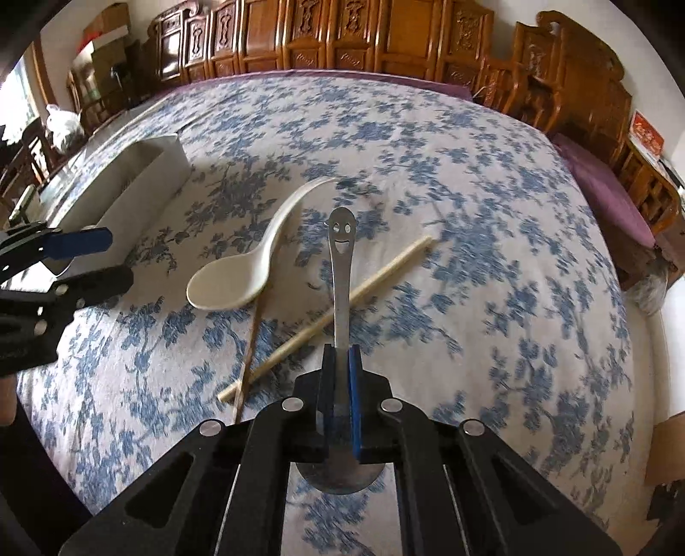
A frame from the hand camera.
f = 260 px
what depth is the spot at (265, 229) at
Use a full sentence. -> Looking through the camera, the spot at (265, 229) is about 8.4in away.
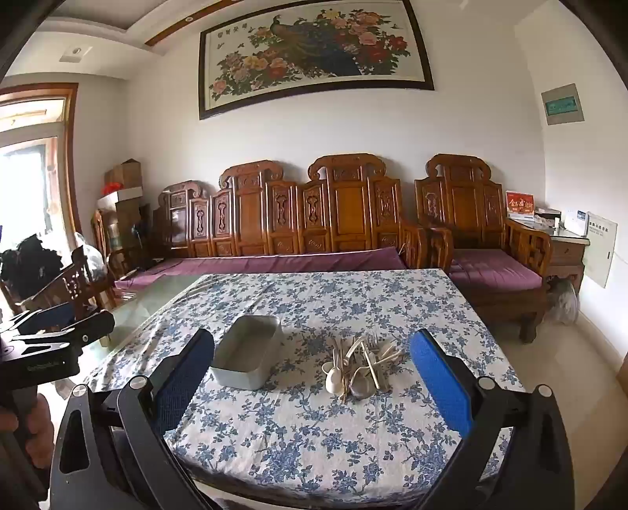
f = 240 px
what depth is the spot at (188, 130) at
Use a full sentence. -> Looking through the camera, the spot at (188, 130) is about 64.5in away.
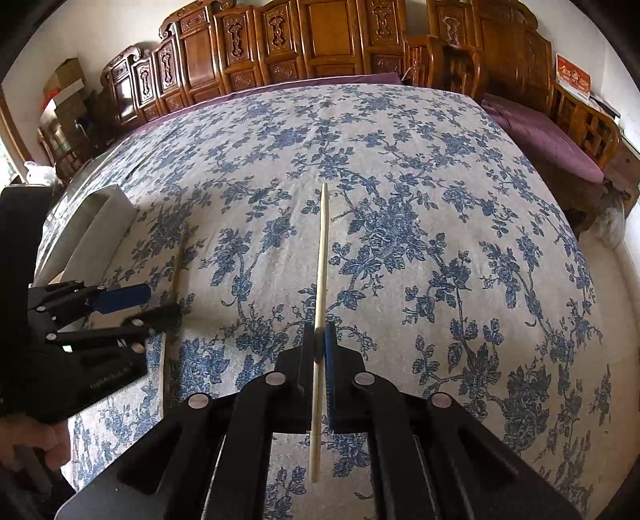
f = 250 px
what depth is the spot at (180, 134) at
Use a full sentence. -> Looking through the camera, the spot at (180, 134) is about 16.5in away.
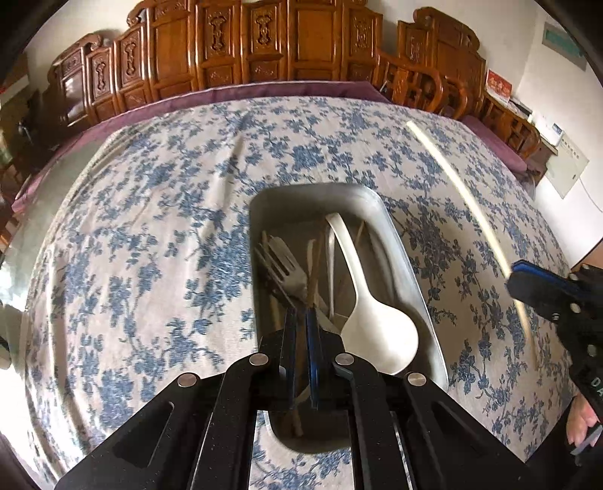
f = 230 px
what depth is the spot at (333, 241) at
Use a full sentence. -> Looking through the camera, the spot at (333, 241) is about 9.1in away.
